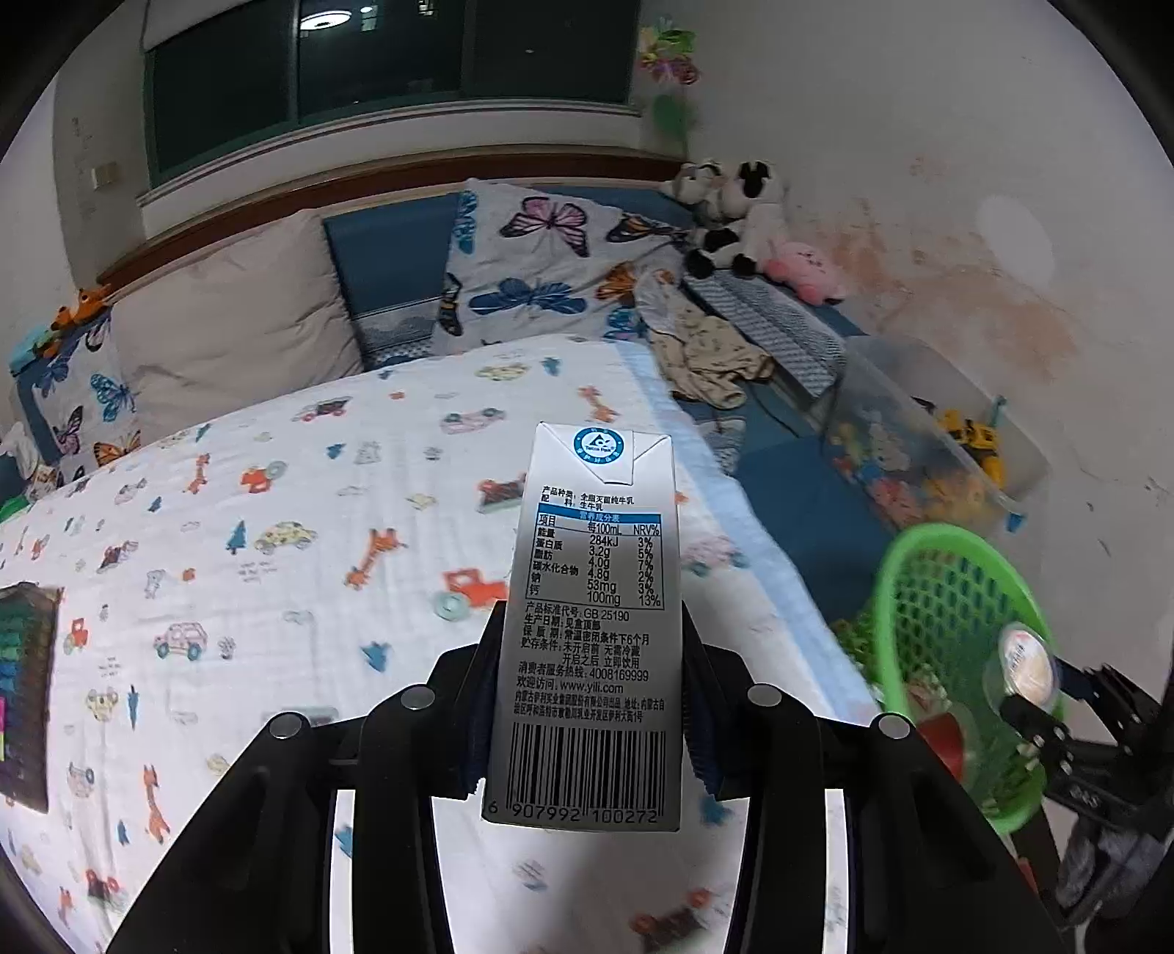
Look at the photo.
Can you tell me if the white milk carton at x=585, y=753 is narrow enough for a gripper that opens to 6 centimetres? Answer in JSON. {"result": true}
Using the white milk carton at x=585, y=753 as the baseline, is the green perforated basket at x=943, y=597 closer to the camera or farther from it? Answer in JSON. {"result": "farther"}
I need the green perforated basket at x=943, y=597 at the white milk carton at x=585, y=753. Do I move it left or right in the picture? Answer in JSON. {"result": "left"}
